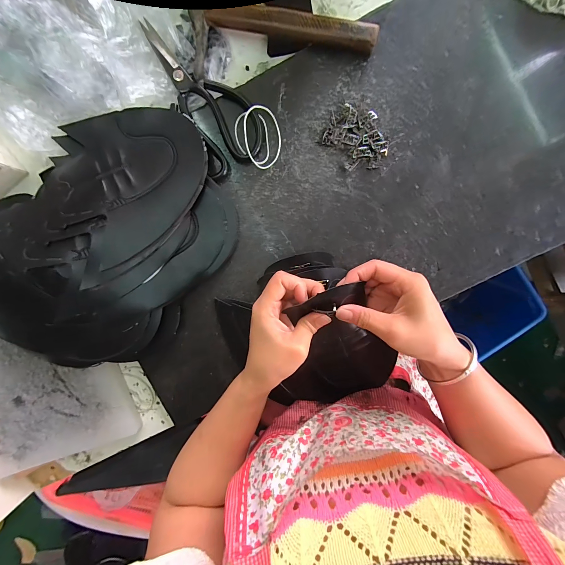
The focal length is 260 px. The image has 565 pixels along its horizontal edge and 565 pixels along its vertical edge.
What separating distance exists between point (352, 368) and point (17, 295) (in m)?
0.37

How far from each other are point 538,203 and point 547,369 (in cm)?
117.8

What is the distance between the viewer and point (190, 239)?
307mm

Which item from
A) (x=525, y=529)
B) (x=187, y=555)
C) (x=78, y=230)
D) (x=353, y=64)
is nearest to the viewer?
(x=525, y=529)

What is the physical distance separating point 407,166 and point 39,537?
2050mm

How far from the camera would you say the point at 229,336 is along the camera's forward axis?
13.49 inches

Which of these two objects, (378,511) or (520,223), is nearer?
(378,511)

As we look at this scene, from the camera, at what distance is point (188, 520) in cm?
27.3

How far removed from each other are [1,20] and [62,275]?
0.23 metres

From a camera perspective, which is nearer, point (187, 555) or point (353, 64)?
point (187, 555)

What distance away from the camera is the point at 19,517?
3.908 ft

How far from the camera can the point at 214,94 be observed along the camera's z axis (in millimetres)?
303

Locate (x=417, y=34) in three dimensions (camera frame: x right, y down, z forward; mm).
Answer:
(155, -285, 300)

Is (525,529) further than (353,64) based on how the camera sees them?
No

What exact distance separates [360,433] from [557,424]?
146.0cm

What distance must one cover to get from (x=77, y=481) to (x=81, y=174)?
44.8cm

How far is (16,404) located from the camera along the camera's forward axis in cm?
34.0

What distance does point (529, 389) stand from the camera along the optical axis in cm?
109.1

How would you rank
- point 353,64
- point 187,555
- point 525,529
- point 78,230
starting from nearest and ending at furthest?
point 525,529 → point 187,555 → point 78,230 → point 353,64

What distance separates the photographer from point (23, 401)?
339 mm

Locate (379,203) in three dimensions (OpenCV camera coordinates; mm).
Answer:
(120, -97, 323)

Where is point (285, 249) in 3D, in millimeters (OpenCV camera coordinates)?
(4, -42, 331)

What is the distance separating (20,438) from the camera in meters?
0.35
